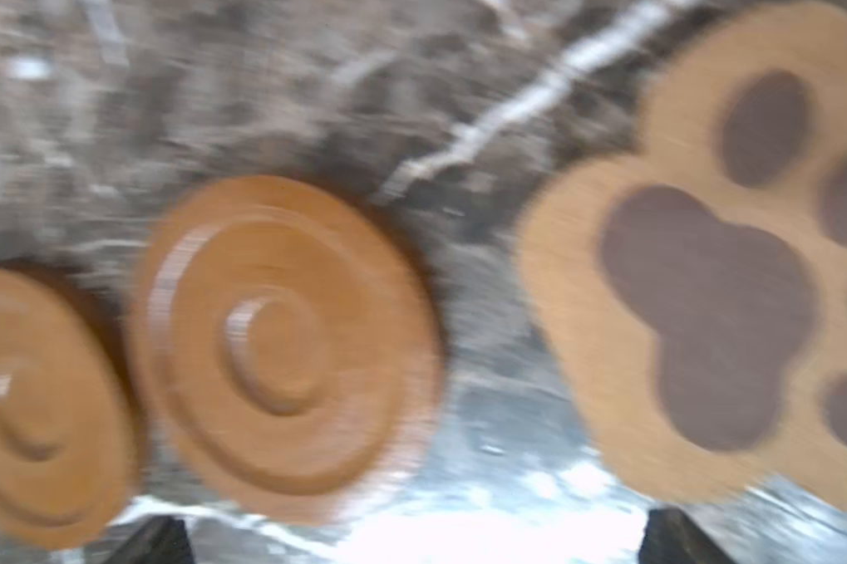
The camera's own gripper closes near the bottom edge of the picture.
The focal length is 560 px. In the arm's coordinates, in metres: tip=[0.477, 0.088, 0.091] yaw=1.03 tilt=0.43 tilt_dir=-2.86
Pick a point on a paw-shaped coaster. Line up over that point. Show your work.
Paw-shaped coaster: at (829, 265)
Where the gripper would land: (493, 362)
Error right in the image ≈ 0.080 m
Error up in the image ≈ 0.034 m
Image right, in the arm's axes = (cos(yaw), sin(yaw)) = (cos(1.03), sin(1.03)) = (0.515, 0.857)
Image up, in the arm's axes = (-sin(yaw), cos(yaw)) = (-0.857, 0.515)
Move = error right × image right + error up × image up = 0.080 × (0.515, 0.857) + 0.034 × (-0.857, 0.515) = (0.012, 0.086) m
Goal = tip + move = (0.477, 0.088) + (0.012, 0.086) = (0.489, 0.174) m
Distance to move = √(0.012² + 0.086²) = 0.087 m
Lined up before the move (within 0.02 m)? 0.087 ≥ 0.02, so no
